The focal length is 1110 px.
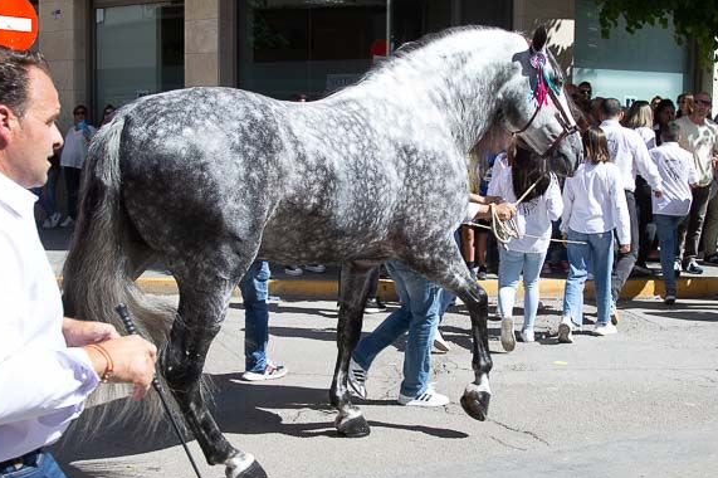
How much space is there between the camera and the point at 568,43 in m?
15.0

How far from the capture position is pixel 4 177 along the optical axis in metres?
2.34

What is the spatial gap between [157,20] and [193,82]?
1.77 metres

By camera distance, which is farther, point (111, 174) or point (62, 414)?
point (111, 174)

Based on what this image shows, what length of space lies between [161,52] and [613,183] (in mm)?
9945

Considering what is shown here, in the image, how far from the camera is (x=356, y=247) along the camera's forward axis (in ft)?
18.2

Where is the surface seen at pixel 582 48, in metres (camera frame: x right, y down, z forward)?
(3.17, -2.70, 15.61)

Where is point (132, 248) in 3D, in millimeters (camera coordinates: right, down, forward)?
(-1054, 44, 5173)

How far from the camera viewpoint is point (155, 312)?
17.1 feet

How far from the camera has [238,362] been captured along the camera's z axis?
8.15 m

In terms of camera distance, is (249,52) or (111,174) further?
(249,52)

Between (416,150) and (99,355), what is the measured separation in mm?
3510

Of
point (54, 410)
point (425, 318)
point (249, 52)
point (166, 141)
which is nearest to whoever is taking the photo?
point (54, 410)

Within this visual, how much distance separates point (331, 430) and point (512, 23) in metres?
9.90

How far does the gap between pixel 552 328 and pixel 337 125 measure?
4.74 m

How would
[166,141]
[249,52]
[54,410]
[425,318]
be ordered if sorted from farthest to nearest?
1. [249,52]
2. [425,318]
3. [166,141]
4. [54,410]

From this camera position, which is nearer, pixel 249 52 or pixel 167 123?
pixel 167 123

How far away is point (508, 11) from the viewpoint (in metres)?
15.4

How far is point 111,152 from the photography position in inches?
197

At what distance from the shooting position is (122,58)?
18.0 meters

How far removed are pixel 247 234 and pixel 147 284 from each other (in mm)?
6964

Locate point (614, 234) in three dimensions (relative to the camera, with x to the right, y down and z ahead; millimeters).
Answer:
(2176, -38, 9397)

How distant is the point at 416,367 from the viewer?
6.79m
